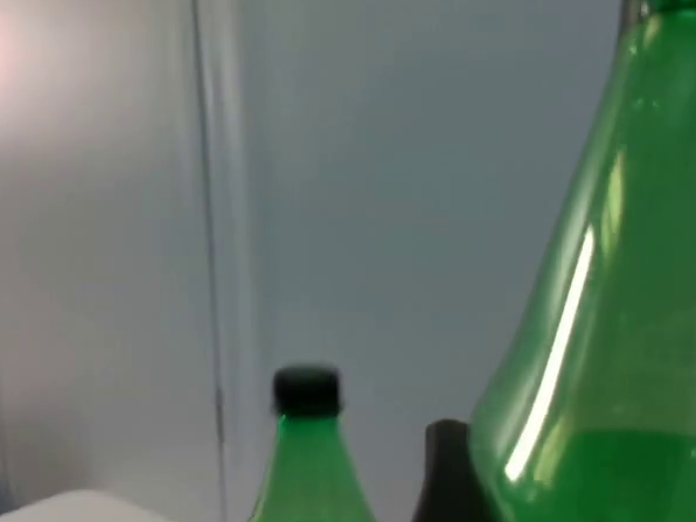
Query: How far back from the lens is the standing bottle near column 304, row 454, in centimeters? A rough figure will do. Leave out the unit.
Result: 30
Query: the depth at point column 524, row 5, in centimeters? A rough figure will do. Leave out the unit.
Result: 41
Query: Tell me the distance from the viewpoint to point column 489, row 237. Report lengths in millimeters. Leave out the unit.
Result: 439
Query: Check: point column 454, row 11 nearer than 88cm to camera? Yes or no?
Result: Yes.
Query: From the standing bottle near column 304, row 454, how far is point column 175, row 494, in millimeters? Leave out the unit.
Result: 417
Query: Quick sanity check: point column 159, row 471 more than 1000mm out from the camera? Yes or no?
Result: No.
